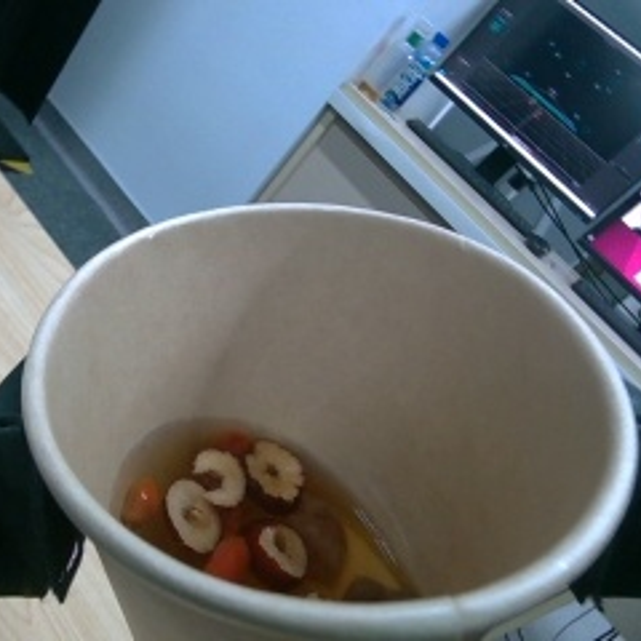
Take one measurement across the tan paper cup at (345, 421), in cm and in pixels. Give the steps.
Real span ≈ 6.9 cm
Endpoints: (28, 424), (631, 419)
Span in the image = sqrt((631 - 28)^2 + (424 - 419)^2) = 603 px
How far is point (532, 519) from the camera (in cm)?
7.7
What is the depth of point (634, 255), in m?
1.41
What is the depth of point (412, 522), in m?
0.11
